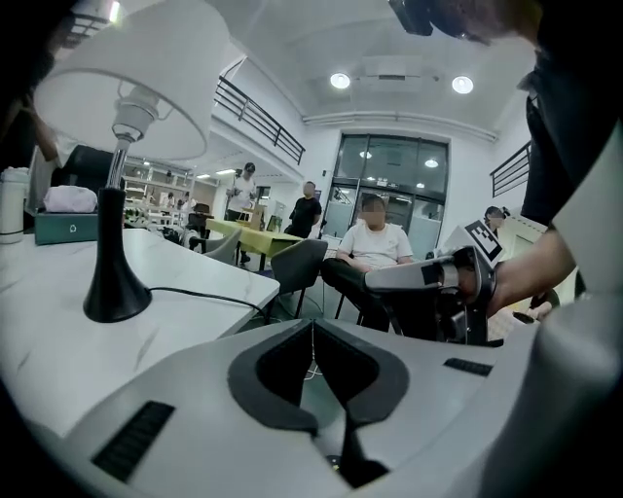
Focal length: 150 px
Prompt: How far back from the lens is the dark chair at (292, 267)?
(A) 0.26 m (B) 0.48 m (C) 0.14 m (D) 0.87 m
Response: (D) 0.87 m

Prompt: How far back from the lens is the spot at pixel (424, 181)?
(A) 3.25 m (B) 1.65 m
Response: (A) 3.25 m

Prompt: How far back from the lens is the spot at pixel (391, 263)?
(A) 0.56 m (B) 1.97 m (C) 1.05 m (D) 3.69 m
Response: (C) 1.05 m

